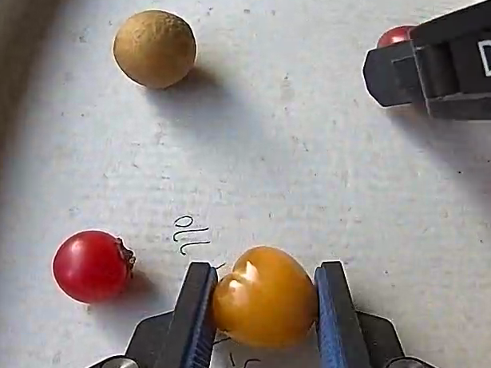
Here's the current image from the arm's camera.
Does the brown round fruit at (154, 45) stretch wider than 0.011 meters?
Yep.
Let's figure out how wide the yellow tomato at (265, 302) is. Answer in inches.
It's about 0.9 inches across.
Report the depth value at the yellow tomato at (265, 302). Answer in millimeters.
The yellow tomato at (265, 302) sits about 105 millimeters away.
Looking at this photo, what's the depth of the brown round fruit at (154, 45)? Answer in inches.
Close to 5.7 inches.
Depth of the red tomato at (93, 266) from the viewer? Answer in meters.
0.114 meters or so.
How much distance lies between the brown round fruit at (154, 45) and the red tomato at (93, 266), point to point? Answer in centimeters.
Best guess: 6.8 centimeters.
